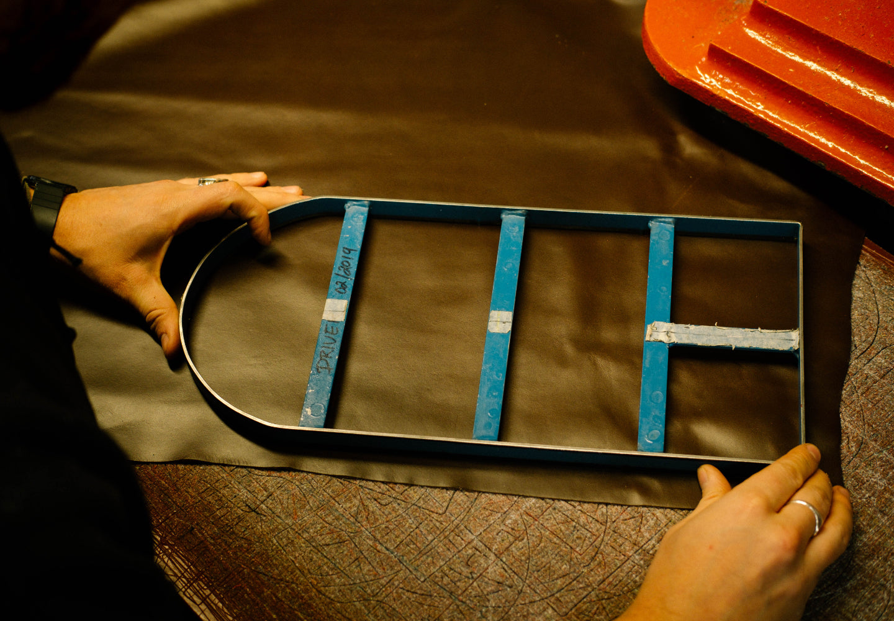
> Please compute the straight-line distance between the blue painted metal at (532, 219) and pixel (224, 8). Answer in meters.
About 0.351 m.
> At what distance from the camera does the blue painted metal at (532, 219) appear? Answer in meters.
About 0.587 m.
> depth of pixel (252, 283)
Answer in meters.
About 0.588 m.
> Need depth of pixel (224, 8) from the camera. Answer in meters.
About 0.720 m.
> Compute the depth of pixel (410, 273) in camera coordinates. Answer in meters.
About 0.586 m.
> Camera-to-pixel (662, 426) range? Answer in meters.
About 0.510 m.
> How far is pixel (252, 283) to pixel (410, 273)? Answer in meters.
About 0.113 m.
